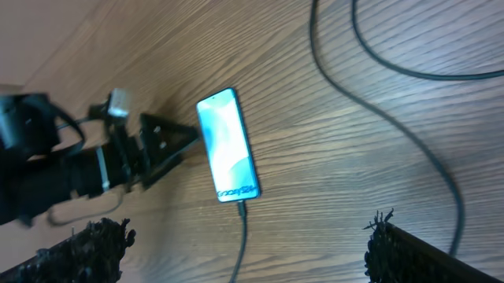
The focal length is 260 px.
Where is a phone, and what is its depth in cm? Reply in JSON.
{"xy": [219, 113], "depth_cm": 37.5}
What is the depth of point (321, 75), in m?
0.299
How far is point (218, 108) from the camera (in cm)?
37.4
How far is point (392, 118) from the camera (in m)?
0.263
